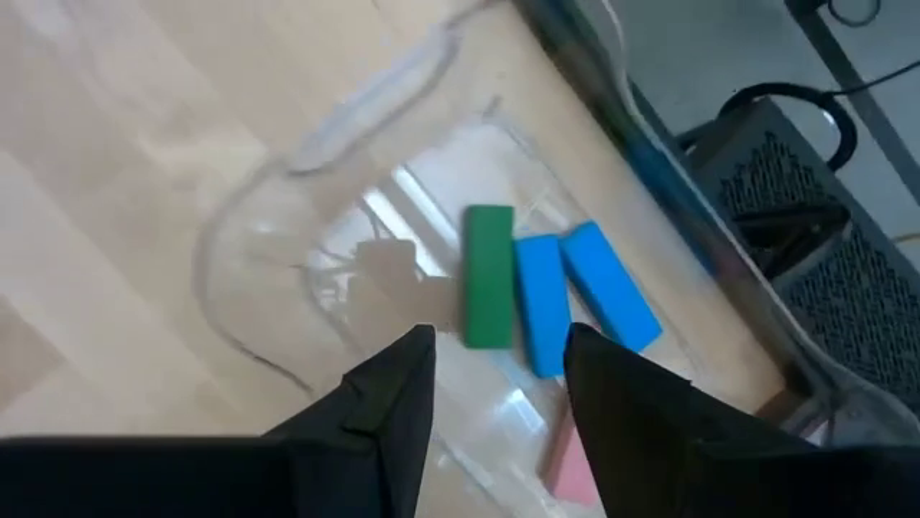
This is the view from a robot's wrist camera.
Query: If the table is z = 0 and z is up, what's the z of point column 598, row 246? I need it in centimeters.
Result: 1.7cm
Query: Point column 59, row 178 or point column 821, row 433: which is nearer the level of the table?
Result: point column 59, row 178
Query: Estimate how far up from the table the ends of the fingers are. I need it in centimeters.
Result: 14.7cm
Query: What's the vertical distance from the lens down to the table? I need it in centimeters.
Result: 25.3cm
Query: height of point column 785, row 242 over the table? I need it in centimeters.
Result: 1.8cm
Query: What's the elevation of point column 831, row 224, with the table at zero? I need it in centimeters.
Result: 2.9cm
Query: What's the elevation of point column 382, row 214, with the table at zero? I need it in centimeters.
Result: 0.0cm
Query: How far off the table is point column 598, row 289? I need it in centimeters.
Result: 1.7cm
